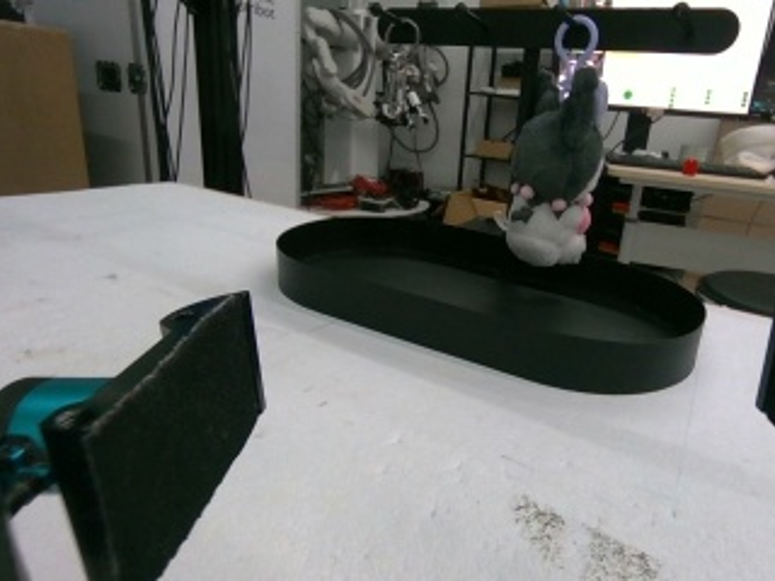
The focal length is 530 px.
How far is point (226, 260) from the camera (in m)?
0.41
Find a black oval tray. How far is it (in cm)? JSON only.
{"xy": [589, 349], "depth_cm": 25.6}
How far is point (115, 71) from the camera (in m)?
2.01
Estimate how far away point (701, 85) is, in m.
1.55
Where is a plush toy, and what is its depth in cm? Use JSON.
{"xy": [558, 148], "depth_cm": 33.2}
